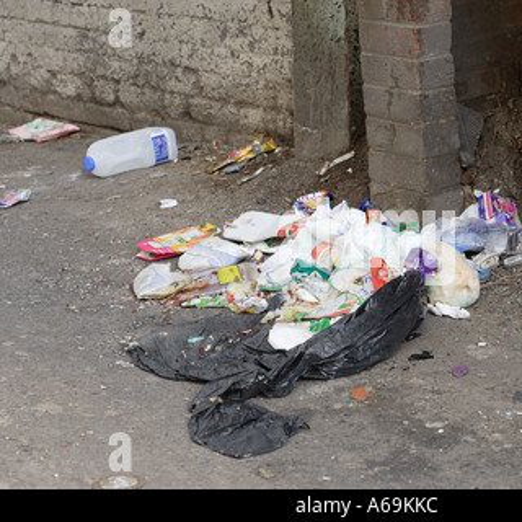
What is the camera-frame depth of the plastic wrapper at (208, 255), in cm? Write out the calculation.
Edge pixels: (177, 266), (245, 249)
Real span parallel to the image plane: about 39.0 cm
Span in the image = sqrt((245 - 177)^2 + (266 - 249)^2) = 70 px
Focal length: about 1090 px
Distance from the camera = focal length * real span / span in the image = 1090 * 39.0 / 70 = 607.3 cm
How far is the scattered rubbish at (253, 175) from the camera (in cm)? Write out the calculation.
Edge pixels: (239, 183), (265, 167)
Real span parallel to the image plane: about 20.9 cm
Span in the image = sqrt((265 - 239)^2 + (183 - 167)^2) = 31 px
Distance from the camera = focal length * real span / span in the image = 1090 * 20.9 / 31 = 734.9 cm
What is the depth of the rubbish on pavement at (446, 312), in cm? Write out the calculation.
Edge pixels: (427, 307), (470, 315)
Real span parallel to the image plane: about 22.1 cm
Span in the image = sqrt((470 - 427)^2 + (315 - 307)^2) = 44 px
Distance from the camera = focal length * real span / span in the image = 1090 * 22.1 / 44 = 547.5 cm
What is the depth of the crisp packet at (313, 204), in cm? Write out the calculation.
Edge pixels: (292, 208), (330, 199)
Real span parallel to the image plane: about 23.4 cm
Span in the image = sqrt((330 - 292)^2 + (208 - 199)^2) = 39 px
Distance from the camera = focal length * real span / span in the image = 1090 * 23.4 / 39 = 654.0 cm
